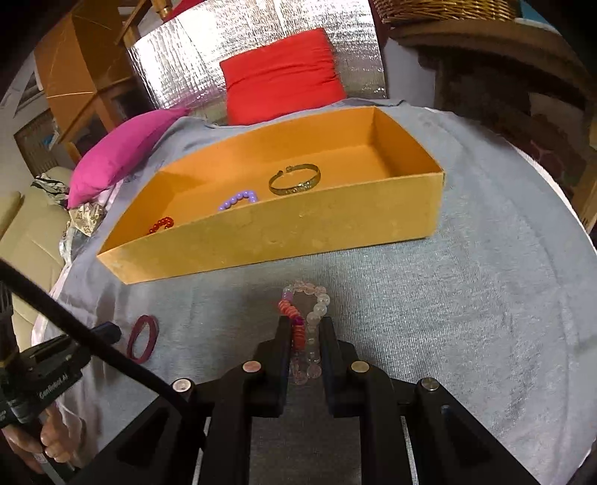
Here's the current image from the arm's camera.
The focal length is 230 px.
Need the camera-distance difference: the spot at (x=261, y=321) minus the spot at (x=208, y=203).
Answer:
Approx. -5.2 in
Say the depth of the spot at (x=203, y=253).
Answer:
Approx. 7.4 in
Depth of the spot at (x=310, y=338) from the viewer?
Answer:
Approx. 4.6 in
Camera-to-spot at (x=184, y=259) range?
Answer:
Approx. 7.7 in
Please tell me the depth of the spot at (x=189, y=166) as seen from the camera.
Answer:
Approx. 12.6 in
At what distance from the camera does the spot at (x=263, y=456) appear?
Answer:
Approx. 4.1 in
